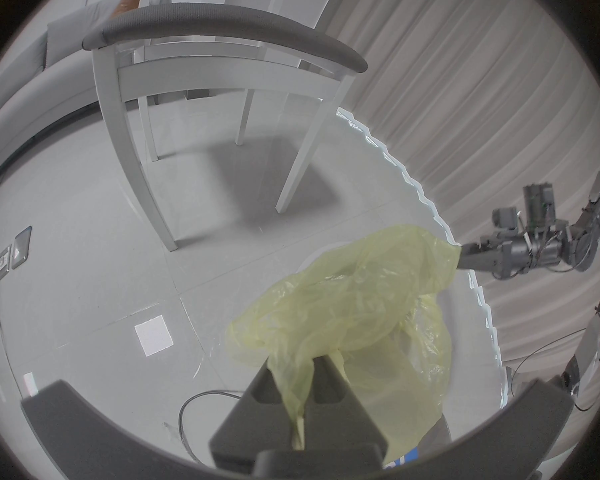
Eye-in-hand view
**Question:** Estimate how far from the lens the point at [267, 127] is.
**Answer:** Estimated at 30.9 in.

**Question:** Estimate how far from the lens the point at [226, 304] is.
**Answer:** Estimated at 14.5 in.

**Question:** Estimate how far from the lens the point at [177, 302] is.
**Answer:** Estimated at 12.8 in.

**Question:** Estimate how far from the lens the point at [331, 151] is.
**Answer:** Estimated at 34.5 in.

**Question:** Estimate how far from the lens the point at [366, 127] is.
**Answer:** Estimated at 50.1 in.

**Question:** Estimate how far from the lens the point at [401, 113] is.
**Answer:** Estimated at 39.6 in.

